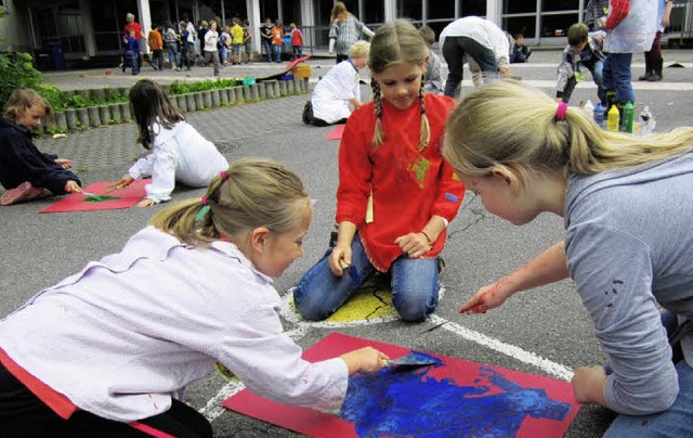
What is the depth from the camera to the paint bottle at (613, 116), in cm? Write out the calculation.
Edges: (613, 104), (612, 131)
Physical size parallel to the image plane ≈ 23.2 cm
Size in pixels = √((613 - 612)² + (131 - 104)²) = 27 px
Focal length ≈ 620 px
Depth = focal length · physical size / size in pixels = 620 · 23.2 / 27 = 532.7 cm
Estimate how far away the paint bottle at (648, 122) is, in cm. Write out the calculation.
Edges: (646, 106), (648, 134)
Physical size parallel to the image plane ≈ 24.1 cm
Size in pixels = √((648 - 646)² + (134 - 106)²) = 28 px
Depth = focal length · physical size / size in pixels = 620 · 24.1 / 28 = 533.6 cm
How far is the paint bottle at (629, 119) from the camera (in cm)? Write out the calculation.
Edges: (629, 102), (627, 133)
Physical size parallel to the image plane ≈ 26.8 cm
Size in pixels = √((629 - 627)² + (133 - 102)²) = 31 px
Depth = focal length · physical size / size in pixels = 620 · 26.8 / 31 = 536.0 cm
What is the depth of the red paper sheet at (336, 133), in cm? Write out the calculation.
Edges: (325, 140), (345, 124)
Physical size parallel to the image plane ≈ 27.9 cm
Size in pixels = √((345 - 325)² + (140 - 124)²) = 26 px
Depth = focal length · physical size / size in pixels = 620 · 27.9 / 26 = 665.3 cm
